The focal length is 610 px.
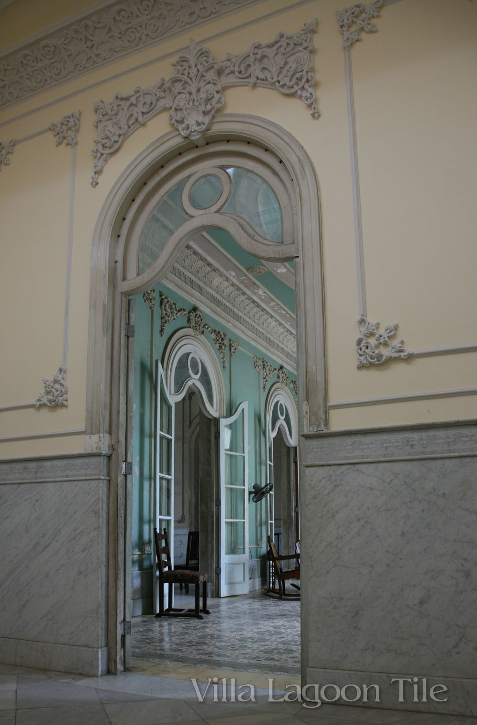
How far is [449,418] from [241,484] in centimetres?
627

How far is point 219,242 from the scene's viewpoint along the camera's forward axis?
779cm

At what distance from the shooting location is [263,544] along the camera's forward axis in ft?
33.0

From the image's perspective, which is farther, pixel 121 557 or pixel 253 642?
pixel 253 642

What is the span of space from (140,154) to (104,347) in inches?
61.2

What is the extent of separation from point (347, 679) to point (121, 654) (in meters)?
1.62

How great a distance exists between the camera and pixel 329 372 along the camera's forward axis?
3.80 metres

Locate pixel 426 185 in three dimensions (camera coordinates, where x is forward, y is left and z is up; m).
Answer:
(3.76, -1.15, 1.09)

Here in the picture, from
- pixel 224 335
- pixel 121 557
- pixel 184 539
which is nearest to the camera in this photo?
pixel 121 557

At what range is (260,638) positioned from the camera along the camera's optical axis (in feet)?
17.2

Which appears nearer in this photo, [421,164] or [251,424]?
[421,164]

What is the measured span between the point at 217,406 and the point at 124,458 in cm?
445

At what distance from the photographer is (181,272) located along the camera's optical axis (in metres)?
8.02

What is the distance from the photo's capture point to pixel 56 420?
15.4ft

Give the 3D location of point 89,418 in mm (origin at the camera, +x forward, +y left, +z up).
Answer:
(4484, 1087, -412)

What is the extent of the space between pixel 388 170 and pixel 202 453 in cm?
573

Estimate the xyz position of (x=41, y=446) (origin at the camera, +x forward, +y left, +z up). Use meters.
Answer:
(4.70, 1.51, -0.65)

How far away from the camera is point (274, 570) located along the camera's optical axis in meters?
9.94

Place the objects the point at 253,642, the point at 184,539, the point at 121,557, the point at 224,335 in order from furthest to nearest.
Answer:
the point at 184,539 > the point at 224,335 > the point at 253,642 > the point at 121,557

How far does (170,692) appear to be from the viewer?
3588mm

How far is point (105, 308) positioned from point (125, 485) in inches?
52.3

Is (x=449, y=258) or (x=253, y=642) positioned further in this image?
(x=253, y=642)

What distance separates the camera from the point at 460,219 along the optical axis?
3.62 metres
